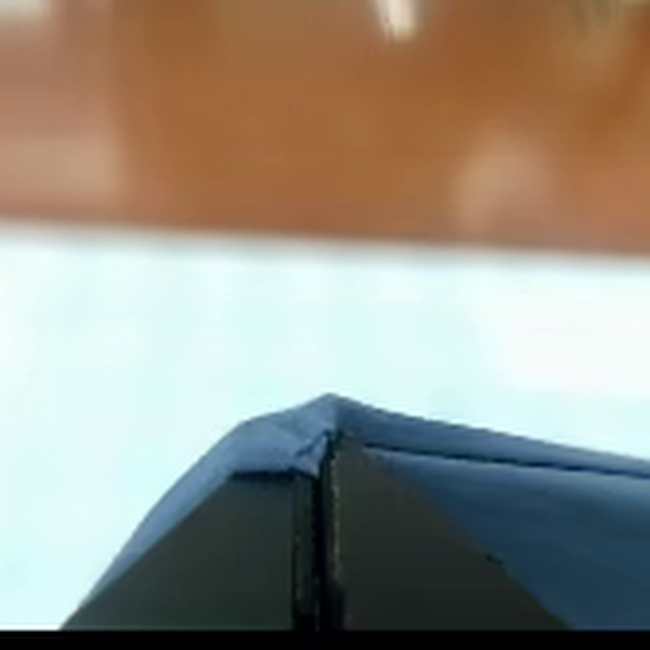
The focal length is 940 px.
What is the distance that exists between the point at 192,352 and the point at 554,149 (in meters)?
0.442

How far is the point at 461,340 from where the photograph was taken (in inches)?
31.07

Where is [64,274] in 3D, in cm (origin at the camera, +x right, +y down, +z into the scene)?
(-21.8, -4.2, 78.5)

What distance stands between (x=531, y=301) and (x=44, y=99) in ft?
1.675

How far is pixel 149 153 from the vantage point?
886 mm

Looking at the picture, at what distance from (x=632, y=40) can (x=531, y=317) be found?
45.8 cm

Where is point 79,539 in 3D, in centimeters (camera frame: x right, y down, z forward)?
(-16.7, 14.6, 64.0)

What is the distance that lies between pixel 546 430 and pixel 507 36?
525 mm

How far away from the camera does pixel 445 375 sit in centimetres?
76.5

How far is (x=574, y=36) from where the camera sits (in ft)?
3.532

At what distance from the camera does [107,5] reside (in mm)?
1025

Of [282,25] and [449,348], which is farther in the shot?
[282,25]

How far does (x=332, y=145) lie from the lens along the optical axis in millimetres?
919

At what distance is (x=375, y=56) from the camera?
1.016 m

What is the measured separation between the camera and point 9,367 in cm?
72.4

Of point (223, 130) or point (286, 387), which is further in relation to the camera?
point (223, 130)

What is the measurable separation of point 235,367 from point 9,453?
18.1 cm

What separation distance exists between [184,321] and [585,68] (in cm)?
56.6

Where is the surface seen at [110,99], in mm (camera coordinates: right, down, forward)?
(-213, -225, 929)

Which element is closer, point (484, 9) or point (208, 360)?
point (208, 360)

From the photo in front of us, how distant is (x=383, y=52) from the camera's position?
1.023 metres
